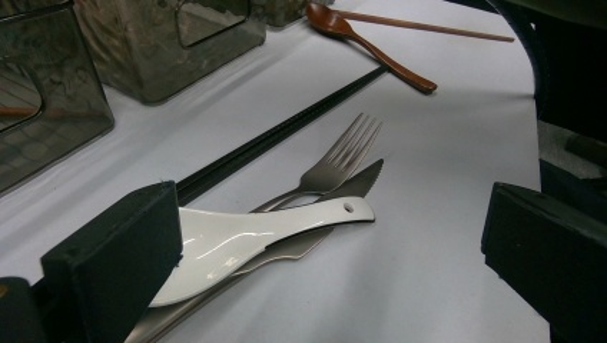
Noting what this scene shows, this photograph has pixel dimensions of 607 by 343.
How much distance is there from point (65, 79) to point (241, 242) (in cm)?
12.9

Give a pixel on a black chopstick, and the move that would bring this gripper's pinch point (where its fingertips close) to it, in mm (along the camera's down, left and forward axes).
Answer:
(287, 129), offset (-38, 21, 109)

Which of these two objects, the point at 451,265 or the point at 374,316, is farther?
the point at 451,265

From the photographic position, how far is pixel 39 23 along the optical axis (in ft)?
0.468

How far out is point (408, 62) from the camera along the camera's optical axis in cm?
32.3

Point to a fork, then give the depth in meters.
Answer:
(344, 153), 0.212 meters

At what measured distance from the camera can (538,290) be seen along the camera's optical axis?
6.8cm

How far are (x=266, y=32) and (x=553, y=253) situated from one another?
12.81 inches

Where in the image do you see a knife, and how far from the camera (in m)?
[365, 177], 0.198 m

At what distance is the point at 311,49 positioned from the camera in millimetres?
317

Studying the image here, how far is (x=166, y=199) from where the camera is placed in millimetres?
79

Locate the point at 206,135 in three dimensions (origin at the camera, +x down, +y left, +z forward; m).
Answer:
(-0.025, 0.065, 0.209)

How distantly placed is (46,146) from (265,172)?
0.392 feet

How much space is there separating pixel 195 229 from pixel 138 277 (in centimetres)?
6.9

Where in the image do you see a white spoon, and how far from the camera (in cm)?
(251, 236), 14.0 cm

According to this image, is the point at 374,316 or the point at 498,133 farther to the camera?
the point at 498,133

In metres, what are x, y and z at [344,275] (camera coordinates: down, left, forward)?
(0.051, -0.020, 0.152)

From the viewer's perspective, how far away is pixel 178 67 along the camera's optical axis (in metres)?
0.224

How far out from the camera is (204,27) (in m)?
0.229

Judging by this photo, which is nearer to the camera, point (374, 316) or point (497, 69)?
point (374, 316)

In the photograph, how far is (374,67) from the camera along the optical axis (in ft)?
0.998
